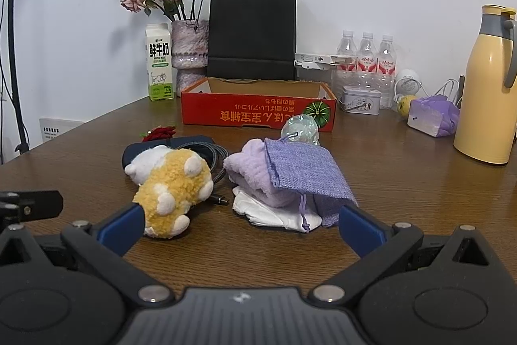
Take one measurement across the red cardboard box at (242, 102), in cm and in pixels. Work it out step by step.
Real size ≈ 32.7 cm
Edges: (180, 99), (335, 107)
Size in pixels = √((335 - 180)² + (107 - 99)²) = 155 px
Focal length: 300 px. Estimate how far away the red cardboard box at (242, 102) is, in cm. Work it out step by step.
Depth = focal length · real size / size in pixels = 300 · 32.7 / 155 = 63.3 cm
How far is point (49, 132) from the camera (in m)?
1.282
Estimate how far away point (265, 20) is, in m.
0.788
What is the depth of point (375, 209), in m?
0.334
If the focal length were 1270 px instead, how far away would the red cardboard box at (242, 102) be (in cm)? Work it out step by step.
Depth = focal length · real size / size in pixels = 1270 · 32.7 / 155 = 267.9 cm
